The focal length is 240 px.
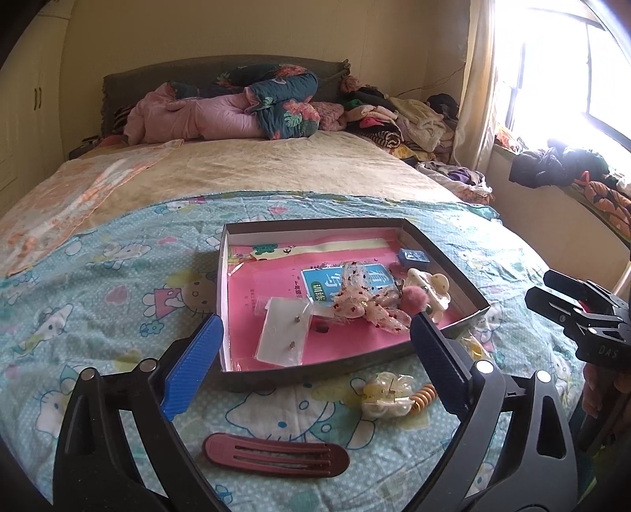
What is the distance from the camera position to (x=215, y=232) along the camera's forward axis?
0.373 m

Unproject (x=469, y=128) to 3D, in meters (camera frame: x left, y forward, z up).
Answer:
(-1.225, 1.456, 0.972)

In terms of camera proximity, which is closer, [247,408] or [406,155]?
[247,408]

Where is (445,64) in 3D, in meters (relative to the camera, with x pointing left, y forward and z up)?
(-1.251, 1.552, 1.788)

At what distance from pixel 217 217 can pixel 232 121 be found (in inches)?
33.73

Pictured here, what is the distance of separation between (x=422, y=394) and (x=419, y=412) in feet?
0.066

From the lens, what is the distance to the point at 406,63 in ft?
6.091

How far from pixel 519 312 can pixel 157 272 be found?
535 mm

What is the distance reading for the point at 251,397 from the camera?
17.3cm

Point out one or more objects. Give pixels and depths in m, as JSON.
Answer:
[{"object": "box", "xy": [232, 276], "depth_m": 0.294}, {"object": "bed cover", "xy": [118, 276], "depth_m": 0.250}, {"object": "maroon hair clip", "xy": [276, 455], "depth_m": 0.132}, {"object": "bow", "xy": [366, 303], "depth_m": 0.239}, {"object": "flower clip", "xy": [388, 394], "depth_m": 0.167}]

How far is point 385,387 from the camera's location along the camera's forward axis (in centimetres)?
17.2

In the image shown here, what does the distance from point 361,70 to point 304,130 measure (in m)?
1.422

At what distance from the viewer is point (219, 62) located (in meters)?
1.410

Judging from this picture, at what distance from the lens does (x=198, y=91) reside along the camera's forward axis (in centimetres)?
135.8

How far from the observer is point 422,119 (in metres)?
1.505

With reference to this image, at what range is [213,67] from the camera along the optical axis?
4.593 ft

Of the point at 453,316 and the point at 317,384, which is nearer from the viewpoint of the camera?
the point at 317,384

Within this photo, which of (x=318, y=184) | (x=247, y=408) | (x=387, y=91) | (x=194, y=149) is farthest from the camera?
(x=387, y=91)
